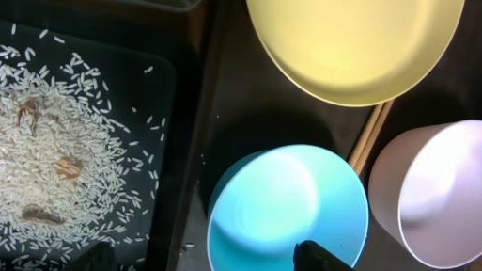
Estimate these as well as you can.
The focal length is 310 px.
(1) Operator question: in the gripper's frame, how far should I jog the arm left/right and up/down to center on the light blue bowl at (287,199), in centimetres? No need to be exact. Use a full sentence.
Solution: The sideways and vertical offset from the gripper's axis to the light blue bowl at (287,199) is 7 centimetres right and 8 centimetres down.
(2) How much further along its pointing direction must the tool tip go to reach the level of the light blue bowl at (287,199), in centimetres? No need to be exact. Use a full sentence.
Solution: Ignoring sideways offset, the light blue bowl at (287,199) is ahead of the fingertips along the tool axis by 14 centimetres.
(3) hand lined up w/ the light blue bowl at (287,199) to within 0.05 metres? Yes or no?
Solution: No.
